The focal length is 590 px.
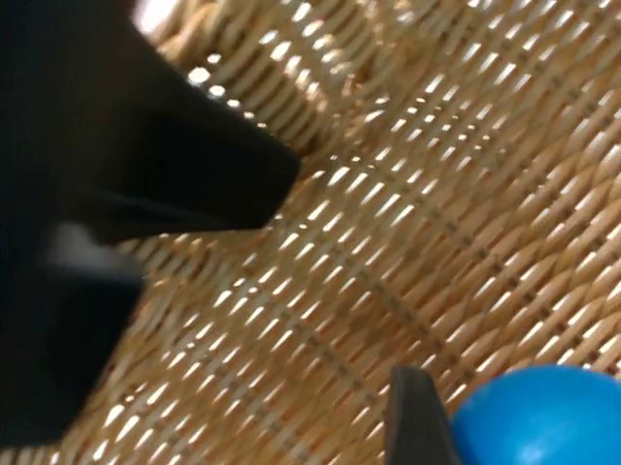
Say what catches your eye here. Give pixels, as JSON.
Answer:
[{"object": "blue ball", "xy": [539, 417]}]

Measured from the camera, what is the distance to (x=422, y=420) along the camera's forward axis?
0.09 metres
